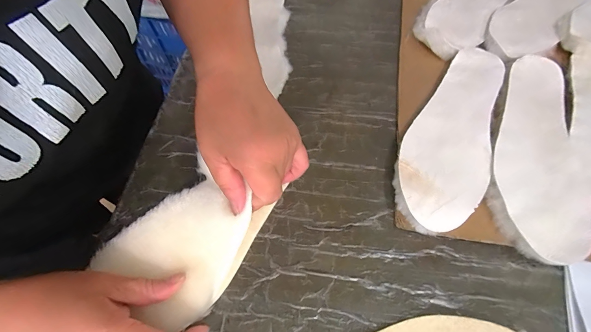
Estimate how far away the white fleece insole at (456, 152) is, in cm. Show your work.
Endpoints: (465, 49), (432, 234)
Actual size ≈ 21.9 cm
Apparent size = √((465 − 432)² + (234 − 49)²) = 188 px
Focal length ≈ 310 px
Distance from the camera = focal length × actual size / apparent size = 310 × 21.9 / 188 = 36.1 cm
